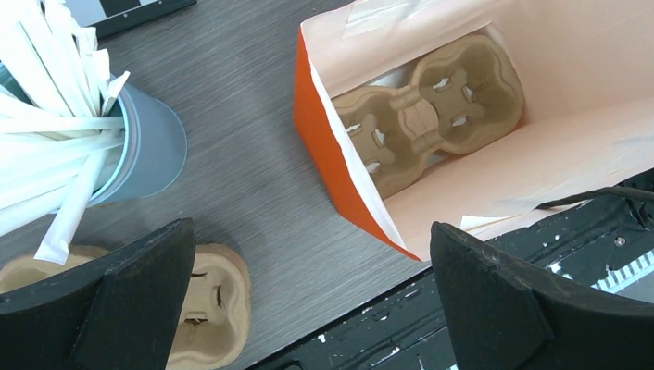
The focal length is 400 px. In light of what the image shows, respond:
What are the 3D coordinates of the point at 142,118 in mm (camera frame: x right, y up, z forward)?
(-133, 48, 284)

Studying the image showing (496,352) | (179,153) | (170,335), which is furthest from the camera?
(179,153)

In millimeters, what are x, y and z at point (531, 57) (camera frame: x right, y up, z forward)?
(185, 116, 363)

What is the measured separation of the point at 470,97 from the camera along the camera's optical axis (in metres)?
0.432

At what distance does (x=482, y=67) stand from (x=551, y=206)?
0.277 metres

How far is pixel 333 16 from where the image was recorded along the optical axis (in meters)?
0.166

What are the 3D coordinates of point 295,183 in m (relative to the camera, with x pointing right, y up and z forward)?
(-0.033, 0.002, 0.425)

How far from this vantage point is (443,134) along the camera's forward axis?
16.47 inches

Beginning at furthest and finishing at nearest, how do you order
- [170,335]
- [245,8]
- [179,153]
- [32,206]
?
1. [245,8]
2. [179,153]
3. [32,206]
4. [170,335]

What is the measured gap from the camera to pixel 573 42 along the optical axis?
0.306 m

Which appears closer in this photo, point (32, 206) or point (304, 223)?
point (32, 206)

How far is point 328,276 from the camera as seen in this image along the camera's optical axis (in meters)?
0.432

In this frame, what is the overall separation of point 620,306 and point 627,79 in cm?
27.9

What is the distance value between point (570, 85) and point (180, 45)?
36.6 cm

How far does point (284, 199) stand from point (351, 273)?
10.8cm

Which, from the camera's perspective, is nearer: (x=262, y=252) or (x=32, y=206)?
(x=32, y=206)

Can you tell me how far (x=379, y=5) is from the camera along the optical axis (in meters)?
0.180

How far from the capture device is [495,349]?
0.097m

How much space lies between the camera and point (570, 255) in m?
0.457

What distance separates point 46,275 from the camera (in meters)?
0.334

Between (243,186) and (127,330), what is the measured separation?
0.328 m

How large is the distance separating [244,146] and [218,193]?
0.056 meters

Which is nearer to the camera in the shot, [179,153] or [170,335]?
[170,335]
